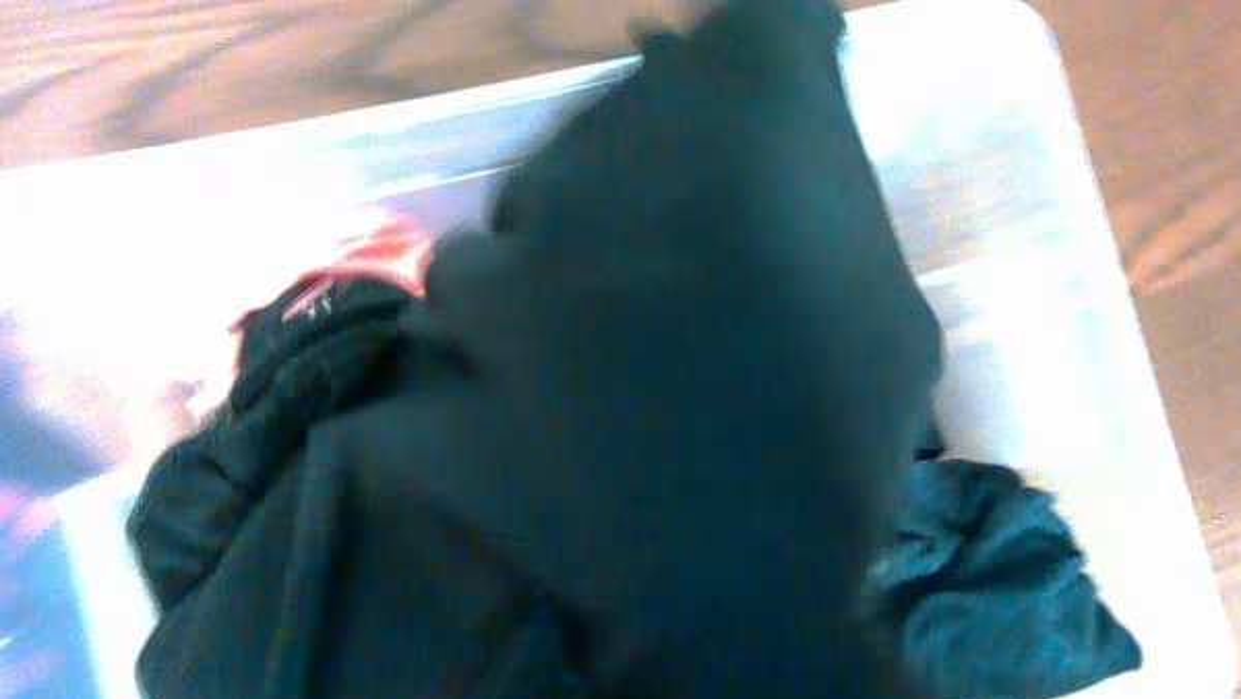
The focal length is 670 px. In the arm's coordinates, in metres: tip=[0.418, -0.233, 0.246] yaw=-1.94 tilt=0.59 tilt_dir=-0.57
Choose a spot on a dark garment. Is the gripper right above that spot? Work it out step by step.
Dark garment: at (1008, 637)
Going straight down, the gripper lands at: (599, 497)
Offset right in the picture ≈ 0.154 m
Offset up in the picture ≈ -0.046 m
Picture right, in the arm's axes = (cos(yaw), sin(yaw)) = (cos(-1.94), sin(-1.94)) = (-0.361, -0.933)
Picture up, in the arm's axes = (-sin(yaw), cos(yaw)) = (0.933, -0.361)
Move = offset right · picture right + offset up · picture up = 0.154 · (-0.361, -0.933) + (-0.046) · (0.933, -0.361) = (-0.099, -0.127) m
Goal = tip + move = (0.418, -0.233) + (-0.099, -0.127) = (0.319, -0.360) m
Length of the move = √((-0.099)² + (-0.127)²) = 0.161 m
Lined up (within 0.02 m)? 0.161 ≥ 0.02, so no
